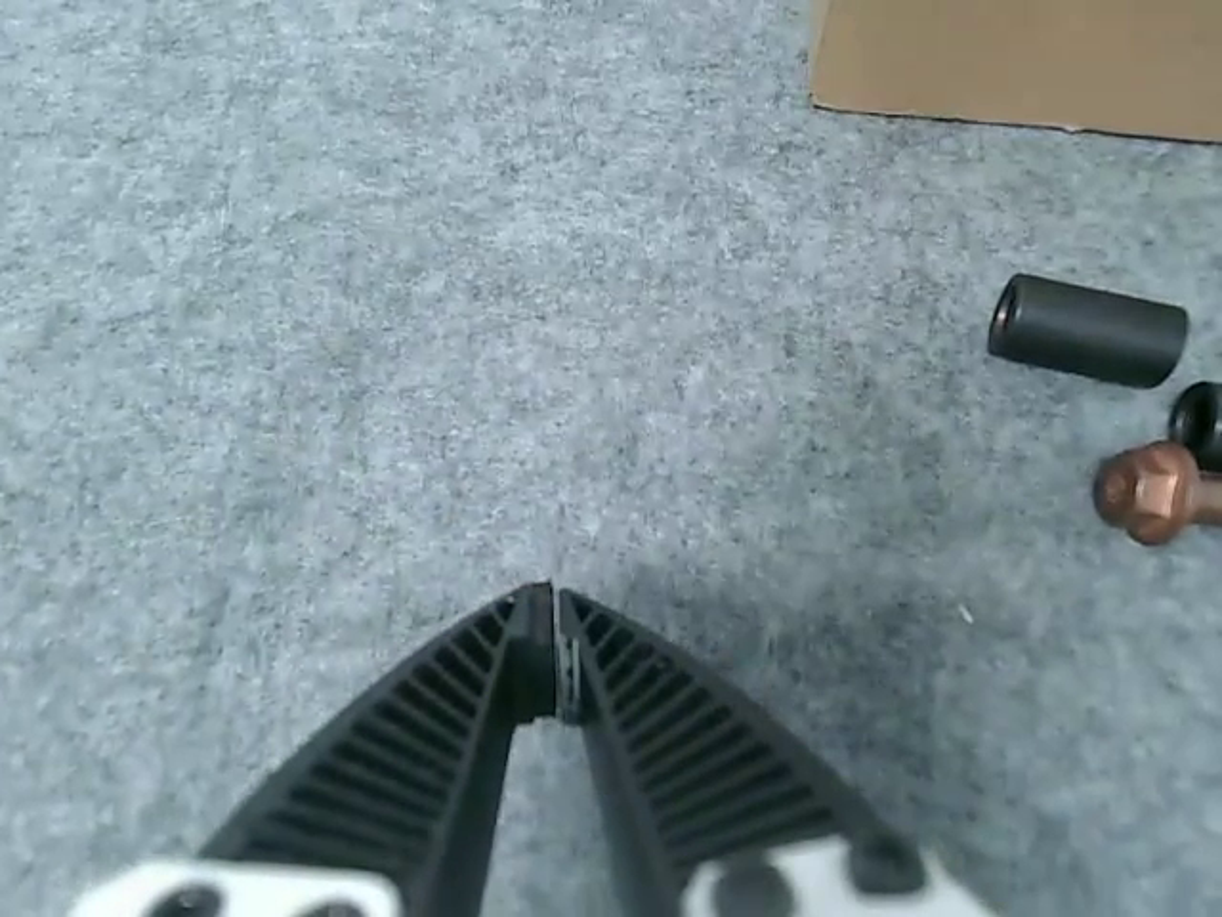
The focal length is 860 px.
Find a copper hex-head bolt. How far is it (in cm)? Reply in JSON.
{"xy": [1152, 491], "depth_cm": 16.5}
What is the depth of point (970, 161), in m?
0.22
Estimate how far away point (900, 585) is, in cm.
17.3
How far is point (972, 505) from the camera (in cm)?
18.0
